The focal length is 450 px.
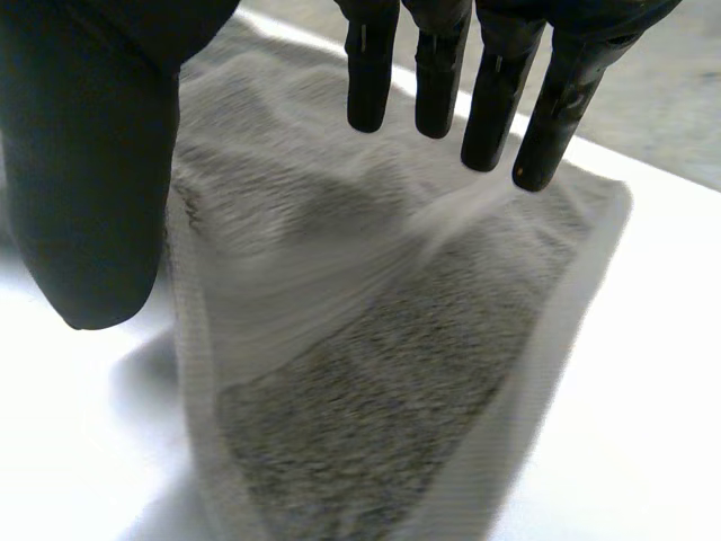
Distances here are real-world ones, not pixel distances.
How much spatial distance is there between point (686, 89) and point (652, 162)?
86 millimetres

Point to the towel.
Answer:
(361, 383)

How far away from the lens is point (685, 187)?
1.612 feet

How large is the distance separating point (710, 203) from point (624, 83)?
17.2 centimetres

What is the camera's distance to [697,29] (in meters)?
0.476

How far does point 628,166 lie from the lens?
1.670 ft

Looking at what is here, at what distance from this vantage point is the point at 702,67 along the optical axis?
485 millimetres

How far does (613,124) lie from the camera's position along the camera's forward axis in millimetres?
547

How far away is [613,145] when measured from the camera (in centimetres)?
55.6

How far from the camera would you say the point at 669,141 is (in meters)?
0.526

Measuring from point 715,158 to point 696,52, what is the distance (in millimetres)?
121

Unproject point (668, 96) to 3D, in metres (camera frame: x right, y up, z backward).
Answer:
(0.361, 0.198, -0.509)

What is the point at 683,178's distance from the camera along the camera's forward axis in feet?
1.724

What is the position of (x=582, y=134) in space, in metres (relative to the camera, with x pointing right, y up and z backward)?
(0.291, 0.170, -0.566)
